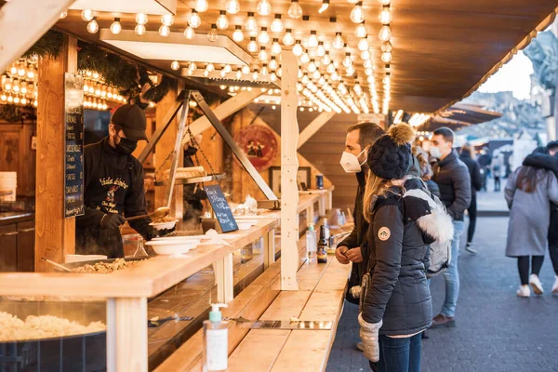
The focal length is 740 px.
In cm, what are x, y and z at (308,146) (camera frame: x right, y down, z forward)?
(64, -86, 1608)

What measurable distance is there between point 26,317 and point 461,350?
16.6ft

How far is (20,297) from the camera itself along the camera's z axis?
284 cm

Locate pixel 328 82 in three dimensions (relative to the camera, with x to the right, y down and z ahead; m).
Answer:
(0.61, -1.26, 9.04)

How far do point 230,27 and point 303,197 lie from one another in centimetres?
402

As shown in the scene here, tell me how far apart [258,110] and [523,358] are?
31.2 ft

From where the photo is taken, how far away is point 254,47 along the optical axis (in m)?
5.87

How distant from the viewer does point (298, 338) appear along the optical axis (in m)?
3.88

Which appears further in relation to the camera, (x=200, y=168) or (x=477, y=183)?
(x=477, y=183)

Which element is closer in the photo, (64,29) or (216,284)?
(216,284)

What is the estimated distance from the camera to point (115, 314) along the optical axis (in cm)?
265

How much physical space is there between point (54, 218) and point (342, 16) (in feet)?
9.51

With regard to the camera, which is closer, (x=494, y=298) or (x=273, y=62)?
(x=273, y=62)

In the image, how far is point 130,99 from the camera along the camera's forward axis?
8.31 metres

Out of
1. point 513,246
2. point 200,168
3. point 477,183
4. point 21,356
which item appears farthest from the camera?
point 477,183

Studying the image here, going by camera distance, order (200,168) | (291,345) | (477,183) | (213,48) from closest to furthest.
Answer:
(291,345), (213,48), (200,168), (477,183)

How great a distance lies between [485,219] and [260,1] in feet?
65.6

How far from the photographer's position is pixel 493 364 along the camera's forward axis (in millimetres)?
6535

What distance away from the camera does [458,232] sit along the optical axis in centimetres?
789

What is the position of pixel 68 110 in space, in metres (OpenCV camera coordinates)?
(-1.74, -0.63, 6.14)

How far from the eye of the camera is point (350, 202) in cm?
1595

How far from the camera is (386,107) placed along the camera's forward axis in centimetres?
1366

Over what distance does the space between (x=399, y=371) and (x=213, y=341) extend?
5.44 ft
